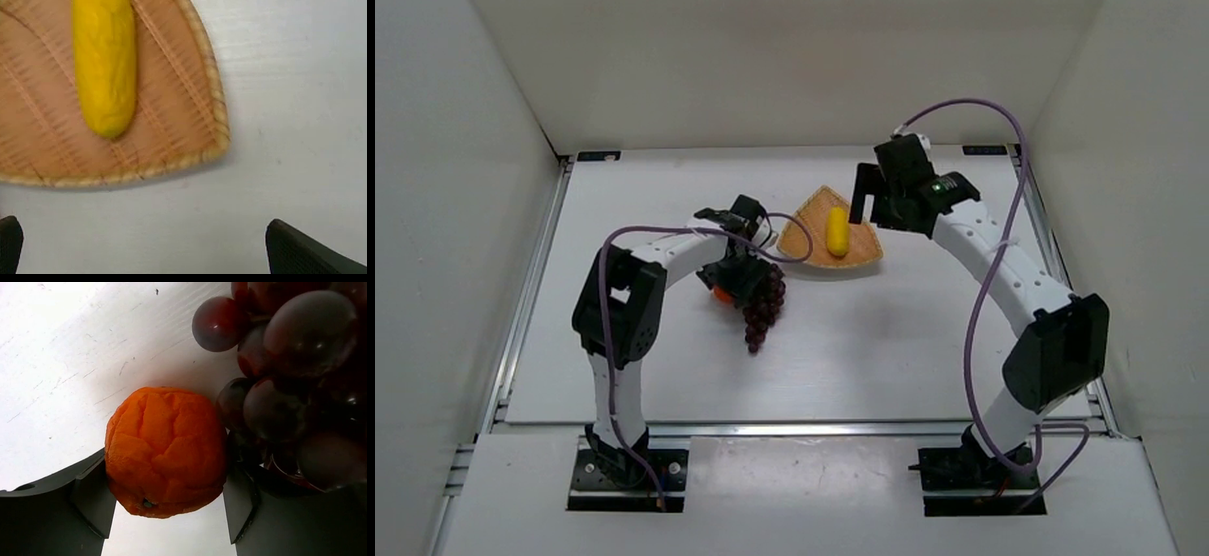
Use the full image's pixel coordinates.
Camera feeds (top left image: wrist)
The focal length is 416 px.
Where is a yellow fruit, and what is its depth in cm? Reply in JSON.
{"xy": [103, 51], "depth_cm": 29.0}
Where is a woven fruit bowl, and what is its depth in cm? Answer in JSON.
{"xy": [22, 112], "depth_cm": 33.7}
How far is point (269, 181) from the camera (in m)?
0.34
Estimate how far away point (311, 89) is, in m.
0.32
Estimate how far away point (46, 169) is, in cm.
32.6
